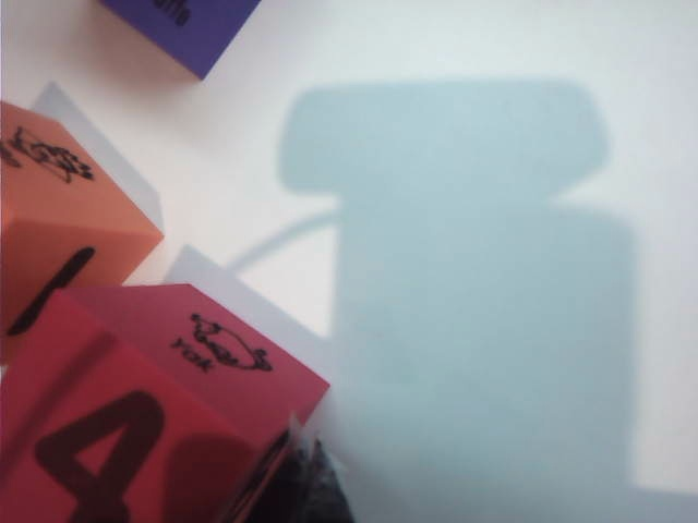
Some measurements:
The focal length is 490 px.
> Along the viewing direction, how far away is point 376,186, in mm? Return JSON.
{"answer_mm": 135}
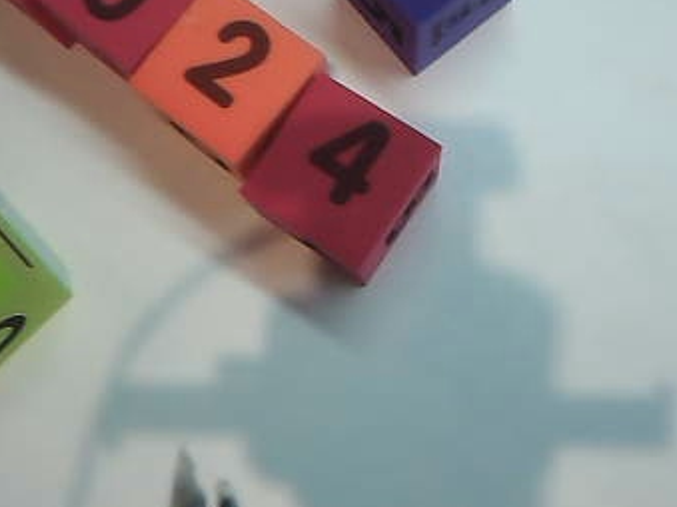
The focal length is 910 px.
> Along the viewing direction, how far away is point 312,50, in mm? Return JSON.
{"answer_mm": 310}
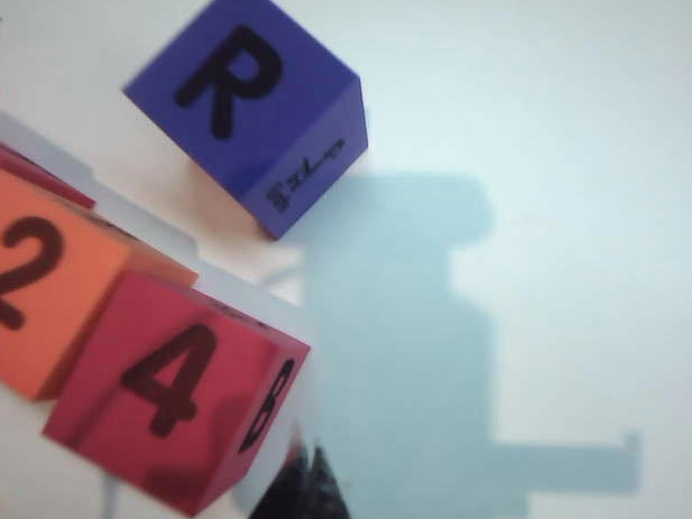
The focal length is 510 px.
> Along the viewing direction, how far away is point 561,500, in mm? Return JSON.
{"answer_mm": 172}
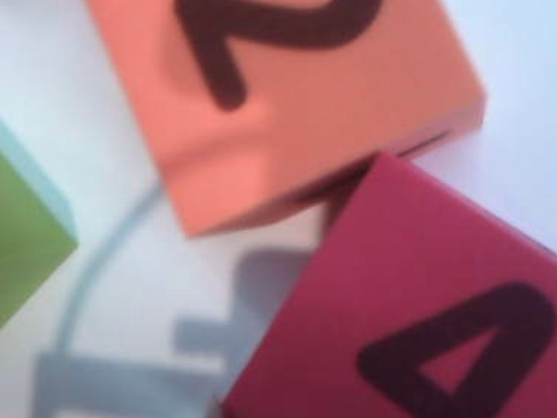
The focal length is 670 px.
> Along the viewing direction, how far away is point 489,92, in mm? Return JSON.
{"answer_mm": 140}
